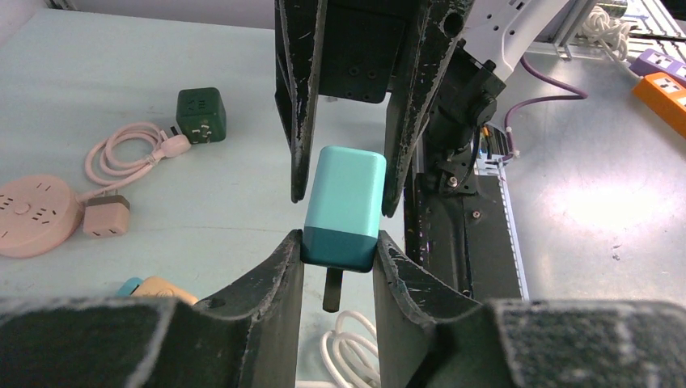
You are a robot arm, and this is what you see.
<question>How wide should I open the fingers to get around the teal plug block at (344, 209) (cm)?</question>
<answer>Approx. 2.6 cm.</answer>
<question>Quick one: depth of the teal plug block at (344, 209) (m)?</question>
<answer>Approx. 0.122 m.</answer>
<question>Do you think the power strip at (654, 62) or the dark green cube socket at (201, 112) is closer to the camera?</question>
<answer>The dark green cube socket.</answer>
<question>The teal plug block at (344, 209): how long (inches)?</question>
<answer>Approx. 1.7 in.</answer>
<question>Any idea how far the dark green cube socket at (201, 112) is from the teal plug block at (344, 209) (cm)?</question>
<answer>Approx. 41.2 cm.</answer>
